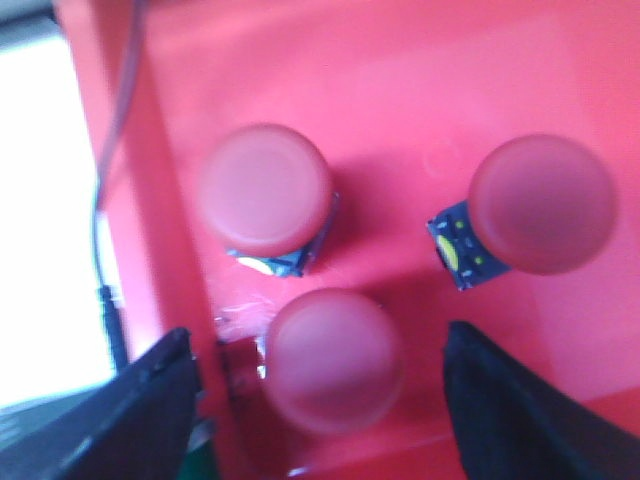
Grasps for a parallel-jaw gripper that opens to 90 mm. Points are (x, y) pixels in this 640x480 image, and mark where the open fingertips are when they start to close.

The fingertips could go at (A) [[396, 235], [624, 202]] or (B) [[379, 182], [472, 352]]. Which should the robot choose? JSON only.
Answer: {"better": "A", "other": "slips"}

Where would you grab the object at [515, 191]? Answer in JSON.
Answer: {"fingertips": [[461, 140], [561, 306]]}

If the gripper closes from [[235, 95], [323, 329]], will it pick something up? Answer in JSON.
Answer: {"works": false, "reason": "blocked"}

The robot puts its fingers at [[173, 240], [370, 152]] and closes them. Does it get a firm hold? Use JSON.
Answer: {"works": true}

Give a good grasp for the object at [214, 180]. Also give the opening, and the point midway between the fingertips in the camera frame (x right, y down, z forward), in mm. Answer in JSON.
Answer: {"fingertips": [[201, 261], [352, 157]], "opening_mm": 61, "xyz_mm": [-13, -6, 164]}

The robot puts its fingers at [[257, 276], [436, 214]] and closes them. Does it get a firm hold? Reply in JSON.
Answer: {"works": false, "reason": "slips"}

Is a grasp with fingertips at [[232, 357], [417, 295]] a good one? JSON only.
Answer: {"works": true}

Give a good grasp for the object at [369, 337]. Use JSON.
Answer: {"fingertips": [[227, 352], [447, 355]]}

